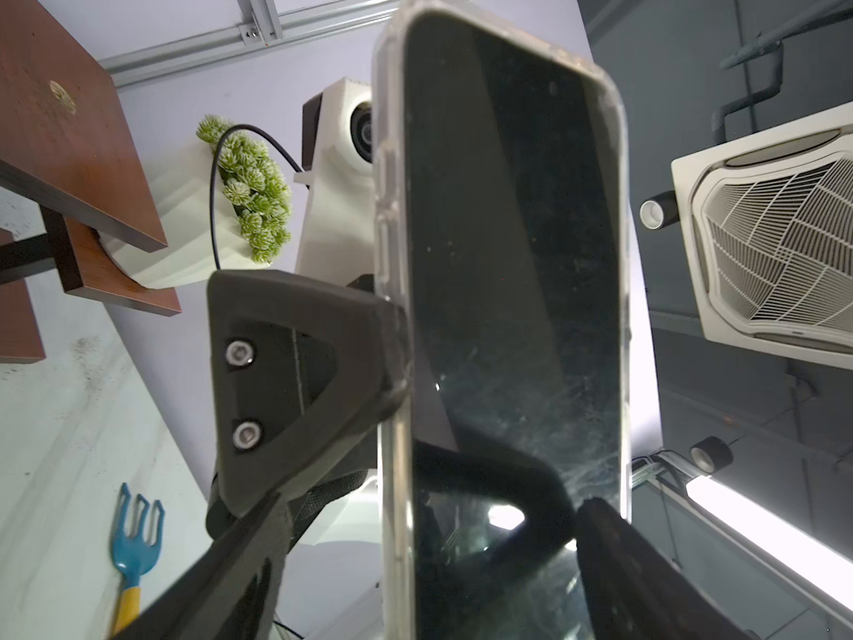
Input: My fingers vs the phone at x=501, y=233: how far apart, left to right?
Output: 0.015 m to the right
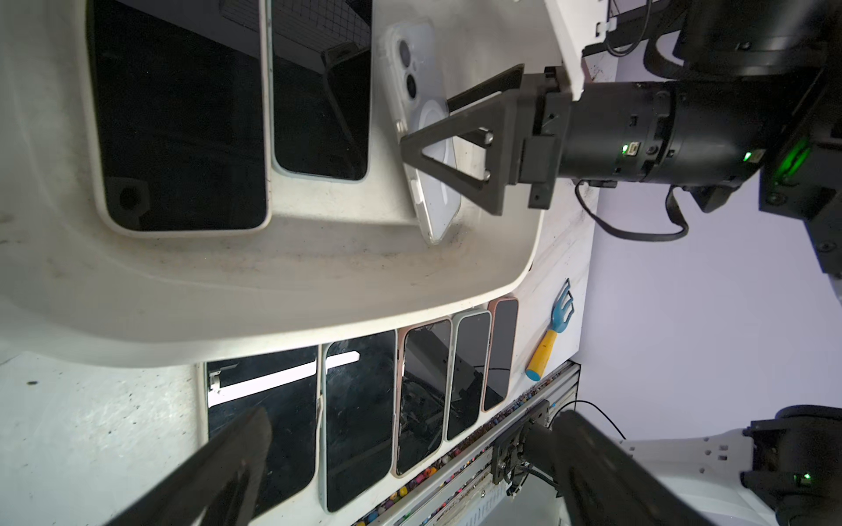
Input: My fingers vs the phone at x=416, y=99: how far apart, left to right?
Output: 0.002 m to the right
